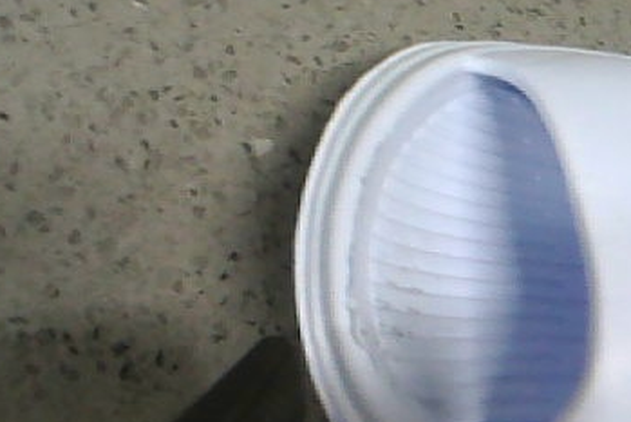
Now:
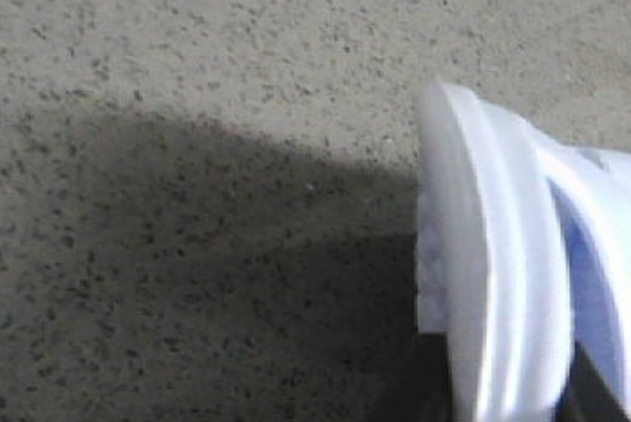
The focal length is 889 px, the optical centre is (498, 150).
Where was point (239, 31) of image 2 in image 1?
out of view
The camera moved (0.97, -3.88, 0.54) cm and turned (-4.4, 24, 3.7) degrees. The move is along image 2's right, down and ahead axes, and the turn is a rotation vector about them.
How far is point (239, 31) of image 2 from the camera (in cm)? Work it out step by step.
Match in image 1: out of view, so can't triangulate
Depth ~ 26.1 cm
